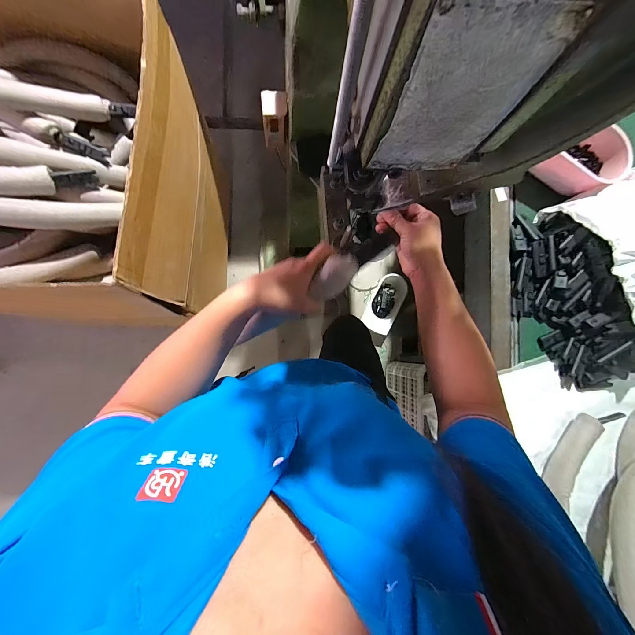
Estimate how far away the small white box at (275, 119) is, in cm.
62.5
